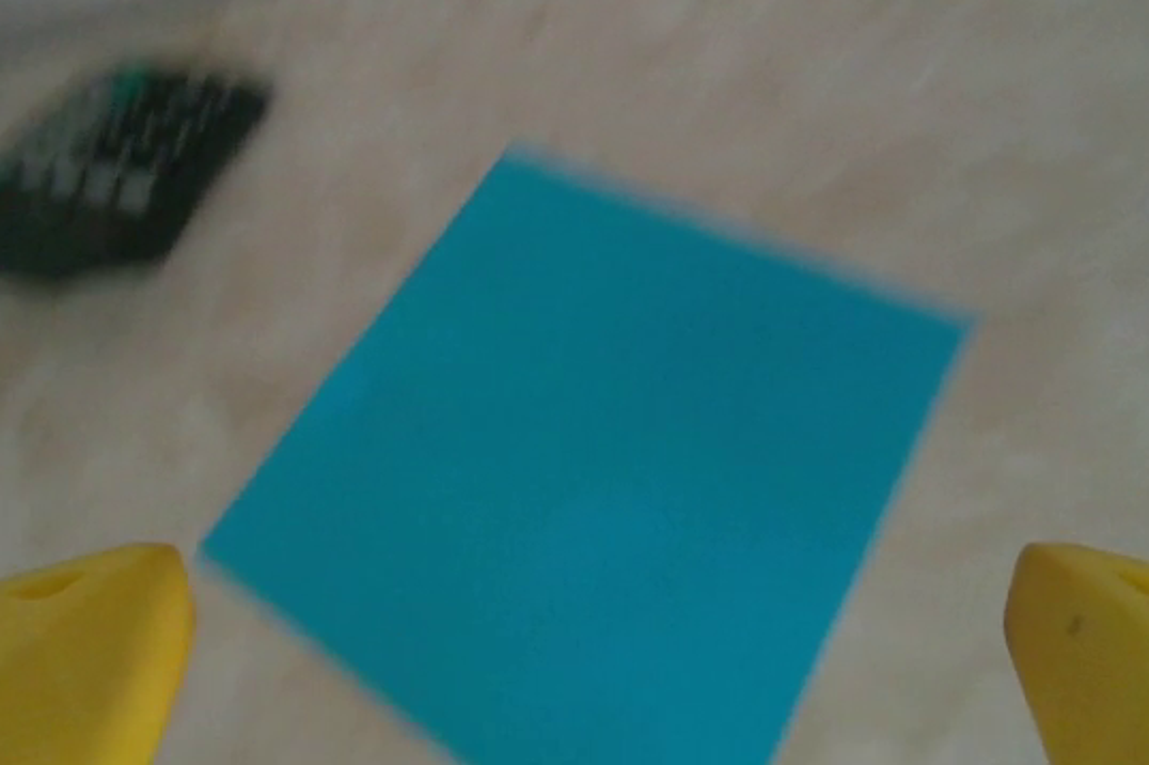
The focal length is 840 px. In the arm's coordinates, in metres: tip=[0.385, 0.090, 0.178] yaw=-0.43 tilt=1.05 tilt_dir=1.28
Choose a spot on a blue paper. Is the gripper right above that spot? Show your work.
Blue paper: at (571, 511)
Where the gripper would land: (742, 725)
Gap right in the picture ~ -0.049 m
Gap up in the picture ~ 0.062 m
Picture right, in the arm's axes = (cos(yaw), sin(yaw)) = (cos(-0.43), sin(-0.43)) = (0.909, -0.417)
Picture up, in the arm's axes = (-sin(yaw), cos(yaw)) = (0.417, 0.909)
Move = gap right * picture right + gap up * picture up = -0.049 * (0.909, -0.417) + 0.062 * (0.417, 0.909) = (-0.019, 0.077) m
Goal = tip + move = (0.385, 0.090) + (-0.019, 0.077) = (0.366, 0.167) m
Length of the move = sqrt((-0.019)**2 + 0.077**2) = 0.079 m
Lined up (within 0.02 m)? 0.079 >= 0.02, so no
